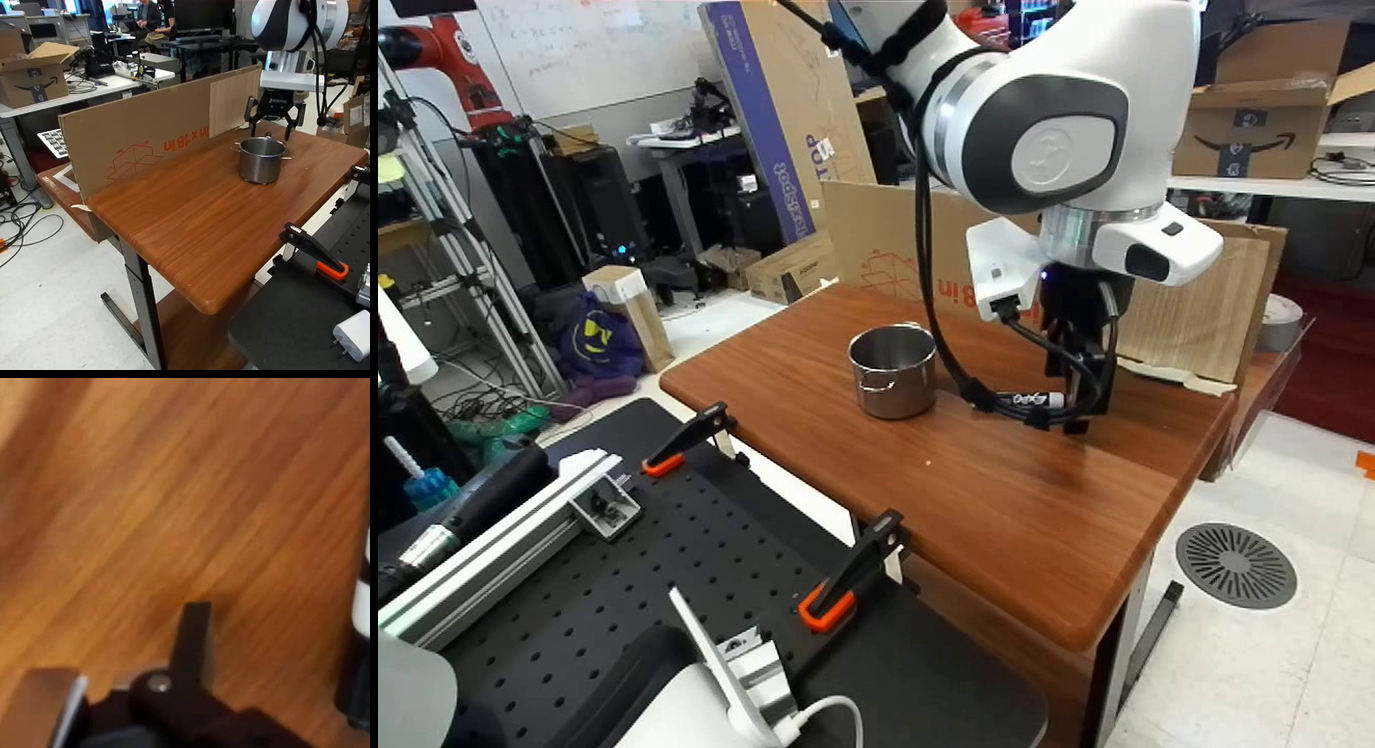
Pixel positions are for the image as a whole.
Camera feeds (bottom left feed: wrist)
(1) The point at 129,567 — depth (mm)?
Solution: 159mm
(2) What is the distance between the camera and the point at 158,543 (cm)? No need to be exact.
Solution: 16cm
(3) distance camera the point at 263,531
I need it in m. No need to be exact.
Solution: 0.15m
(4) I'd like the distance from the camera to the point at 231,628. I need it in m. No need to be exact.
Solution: 0.16m
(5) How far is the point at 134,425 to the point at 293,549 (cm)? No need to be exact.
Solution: 5cm
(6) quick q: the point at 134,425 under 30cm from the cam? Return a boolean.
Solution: True
